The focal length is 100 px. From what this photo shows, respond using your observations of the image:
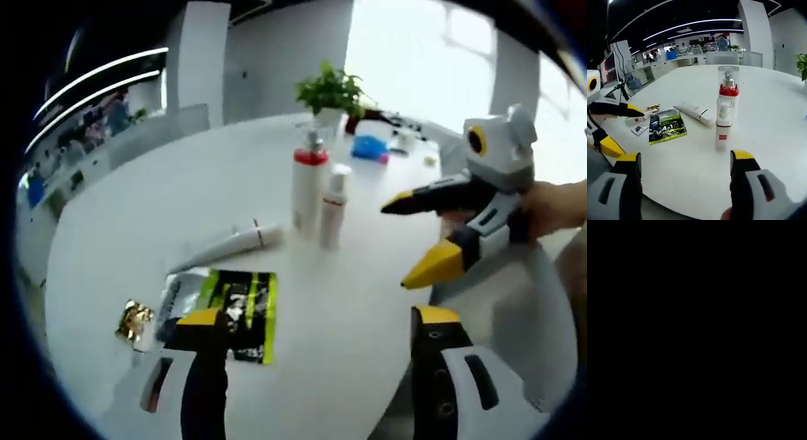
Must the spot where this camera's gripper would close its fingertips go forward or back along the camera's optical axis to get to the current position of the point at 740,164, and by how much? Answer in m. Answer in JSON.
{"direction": "back", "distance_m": 0.060}

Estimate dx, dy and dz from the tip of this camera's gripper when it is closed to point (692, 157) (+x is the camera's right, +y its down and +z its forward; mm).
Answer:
(-4, 53, 73)

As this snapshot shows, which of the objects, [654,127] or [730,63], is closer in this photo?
[654,127]

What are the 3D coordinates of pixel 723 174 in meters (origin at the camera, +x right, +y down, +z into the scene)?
(0.058, 0.130, 0.159)

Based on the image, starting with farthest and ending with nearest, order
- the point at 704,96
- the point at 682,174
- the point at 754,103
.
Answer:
the point at 704,96
the point at 754,103
the point at 682,174

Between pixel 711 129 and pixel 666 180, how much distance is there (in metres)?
0.18

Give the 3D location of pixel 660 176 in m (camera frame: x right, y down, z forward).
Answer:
(-0.075, 0.147, 0.163)

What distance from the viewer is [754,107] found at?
31.8 cm

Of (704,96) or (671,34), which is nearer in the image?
(704,96)

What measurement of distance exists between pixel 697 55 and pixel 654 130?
7.818 ft

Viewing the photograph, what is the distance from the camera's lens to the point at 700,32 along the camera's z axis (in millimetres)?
4428

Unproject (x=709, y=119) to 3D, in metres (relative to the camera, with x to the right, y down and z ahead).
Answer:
(0.034, 0.027, 0.264)

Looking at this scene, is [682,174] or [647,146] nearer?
[682,174]

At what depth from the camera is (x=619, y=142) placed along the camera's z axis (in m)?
0.24

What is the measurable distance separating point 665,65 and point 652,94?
7.794ft

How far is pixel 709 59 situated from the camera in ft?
3.81

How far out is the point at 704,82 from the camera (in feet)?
1.84

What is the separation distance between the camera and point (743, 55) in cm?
143.3

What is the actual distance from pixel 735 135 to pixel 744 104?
0.521ft

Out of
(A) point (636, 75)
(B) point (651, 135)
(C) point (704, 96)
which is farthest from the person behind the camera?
(A) point (636, 75)

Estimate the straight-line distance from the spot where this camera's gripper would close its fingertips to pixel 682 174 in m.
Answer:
0.09

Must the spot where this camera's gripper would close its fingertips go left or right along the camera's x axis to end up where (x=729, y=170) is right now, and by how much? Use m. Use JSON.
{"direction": "right", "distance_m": 0.074}

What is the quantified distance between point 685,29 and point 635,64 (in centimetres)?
358.0

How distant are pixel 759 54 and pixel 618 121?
2.11m

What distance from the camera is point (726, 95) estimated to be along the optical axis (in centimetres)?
16.8

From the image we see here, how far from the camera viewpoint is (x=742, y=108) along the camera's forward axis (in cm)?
32.1

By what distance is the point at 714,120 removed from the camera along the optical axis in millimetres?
275
